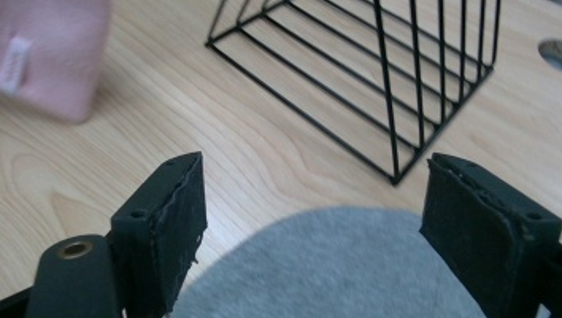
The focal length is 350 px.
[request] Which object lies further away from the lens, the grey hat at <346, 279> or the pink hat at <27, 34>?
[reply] the pink hat
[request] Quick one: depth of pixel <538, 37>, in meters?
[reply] 0.326 meters
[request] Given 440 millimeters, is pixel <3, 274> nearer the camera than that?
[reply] yes
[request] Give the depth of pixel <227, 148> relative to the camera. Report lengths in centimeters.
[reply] 23.5 centimeters
